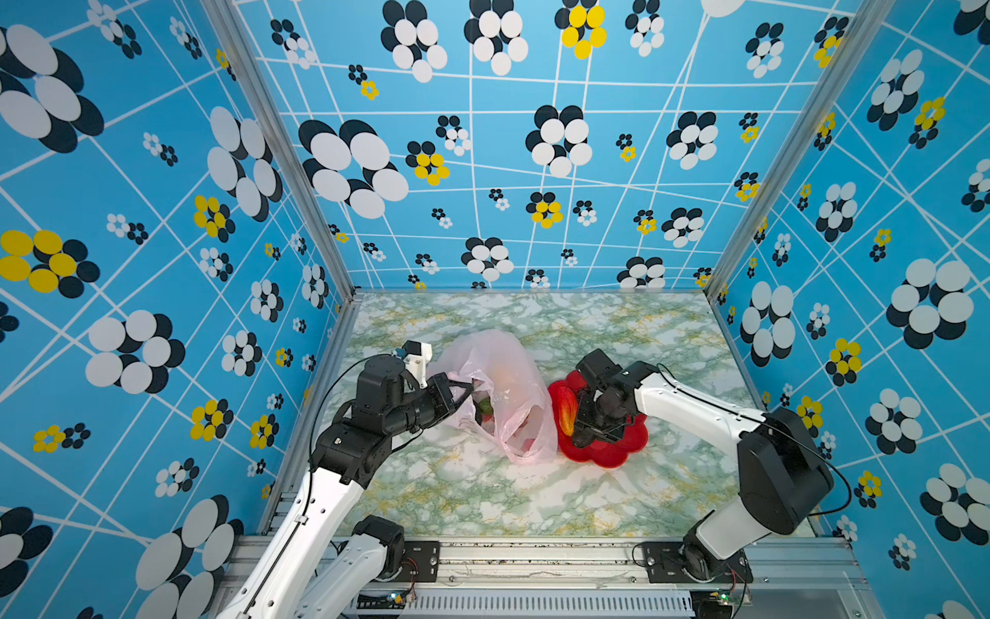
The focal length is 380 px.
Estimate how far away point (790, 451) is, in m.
0.49
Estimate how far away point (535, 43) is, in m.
0.77
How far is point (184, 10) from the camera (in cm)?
64.0
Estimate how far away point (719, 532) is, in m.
0.60
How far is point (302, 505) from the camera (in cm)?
45.1
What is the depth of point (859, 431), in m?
0.75
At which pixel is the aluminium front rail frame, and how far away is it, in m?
(478, 579), 0.740 m
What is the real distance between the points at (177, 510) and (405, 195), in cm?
81.3
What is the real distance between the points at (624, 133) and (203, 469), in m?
1.11
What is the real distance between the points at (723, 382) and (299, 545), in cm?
101.0
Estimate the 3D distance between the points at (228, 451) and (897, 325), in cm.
126.7
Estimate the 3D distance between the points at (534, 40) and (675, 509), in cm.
101.3
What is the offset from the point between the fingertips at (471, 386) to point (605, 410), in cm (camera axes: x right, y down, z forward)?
25.6, 5.0, 2.0
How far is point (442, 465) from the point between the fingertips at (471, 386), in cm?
28.3
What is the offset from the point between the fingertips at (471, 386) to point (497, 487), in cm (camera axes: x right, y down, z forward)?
4.6, 24.9, 14.0
